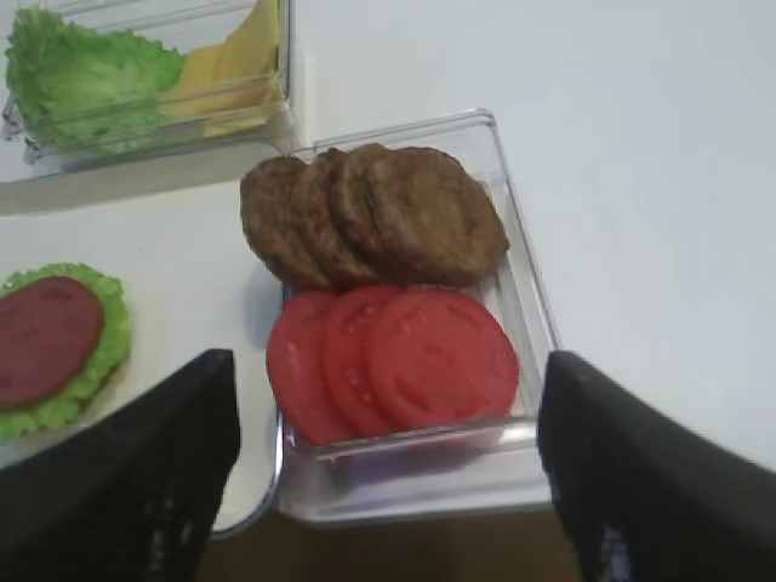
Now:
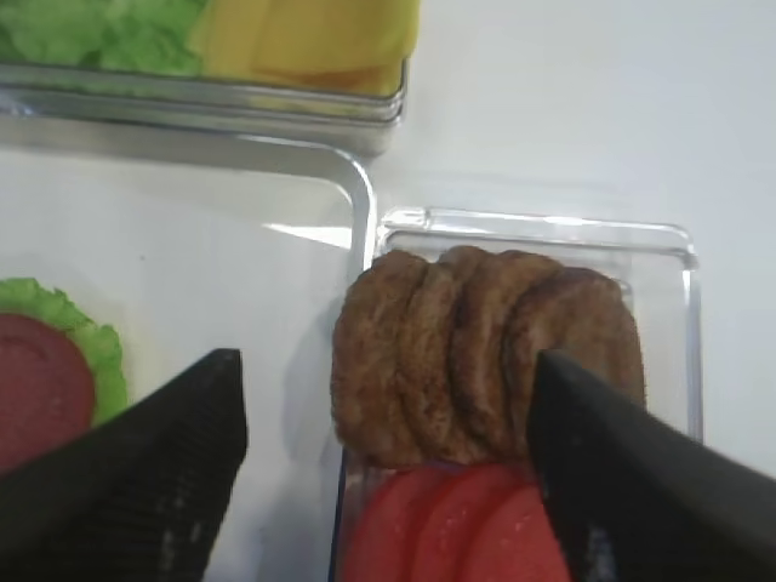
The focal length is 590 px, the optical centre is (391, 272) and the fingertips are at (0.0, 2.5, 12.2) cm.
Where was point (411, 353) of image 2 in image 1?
[299, 198]
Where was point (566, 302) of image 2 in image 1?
[404, 154]
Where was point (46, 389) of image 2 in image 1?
[70, 317]
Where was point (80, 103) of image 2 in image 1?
[93, 151]
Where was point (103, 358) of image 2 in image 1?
[109, 294]
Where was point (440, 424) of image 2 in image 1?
[327, 239]
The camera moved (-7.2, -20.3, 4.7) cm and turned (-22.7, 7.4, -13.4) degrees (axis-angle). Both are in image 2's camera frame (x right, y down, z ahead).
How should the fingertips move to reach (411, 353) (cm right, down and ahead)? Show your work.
In image 1: (299, 198)
Lens distortion: small
With the camera's turn undone = (299, 198) rotated by (22.7, -7.4, 13.4) degrees = (252, -106)
Parallax in y = -106 - 353 = -459 px
Pixels from centre = -106 - 272 = -378 px
Depth = (focal length × move down - pixels from centre × move ahead) / parallax = (590 × (-20.3) - (-378) × 4.7) / (-459) = (-11977 - (-1776.6)) / (-459) = -10200.4 / (-459) = 22.2 cm
Right of the camera = (x - centre x) × depth / focal length = (411 - 391) × 22.2 / 590 = 0.8 cm
Down from the camera = (y - centre y) × depth / focal length = (353 - 272) × 22.2 / 590 = 3.0 cm
Offset = (right, down, depth) - fingertips = (0.8, 3.0, 22.2) - (0.0, 2.5, 12.2) = (0.8, 0.5, 10.0) cm
Would the fingertips close on that exact spot? no
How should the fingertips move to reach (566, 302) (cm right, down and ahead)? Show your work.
In image 1: (404, 154)
Lens distortion: small
With the camera's turn undone = (404, 154) rotated by (22.7, -7.4, 13.4) degrees = (386, -127)
Parallax in y = -127 - 302 = -429 px
Pixels from centre = -127 - 272 = -399 px
Depth = (focal length × move down - pixels from centre × move ahead) / parallax = (590 × (-20.3) - (-399) × 4.7) / (-429) = (-11977 - (-1875.3)) / (-429) = -10101.7 / (-429) = 23.5 cm
Right of the camera = (x - centre x) × depth / focal length = (566 - 391) × 23.5 / 590 = 7.0 cm
Down from the camera = (y - centre y) × depth / focal length = (302 - 272) × 23.5 / 590 = 1.2 cm
Offset = (right, down, depth) - fingertips = (7.0, 1.2, 23.5) - (0.0, 2.5, 12.2) = (7.0, -1.3, 11.3) cm
Would the fingertips close on that exact spot? no
